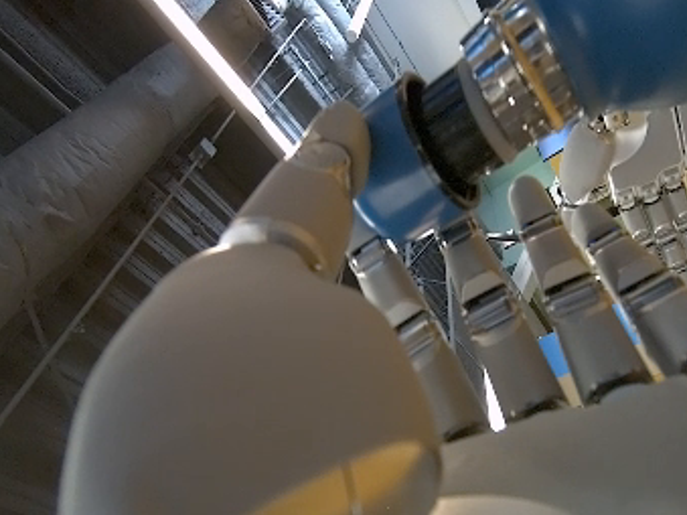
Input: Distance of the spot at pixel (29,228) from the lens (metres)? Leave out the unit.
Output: 1.936
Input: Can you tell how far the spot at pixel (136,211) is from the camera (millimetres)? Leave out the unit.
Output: 3460
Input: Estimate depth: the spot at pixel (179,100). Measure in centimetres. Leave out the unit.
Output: 299.5
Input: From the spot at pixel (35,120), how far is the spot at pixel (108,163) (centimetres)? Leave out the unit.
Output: 116.1
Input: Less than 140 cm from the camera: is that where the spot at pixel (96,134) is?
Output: No
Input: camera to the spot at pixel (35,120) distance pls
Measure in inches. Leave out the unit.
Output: 125.5
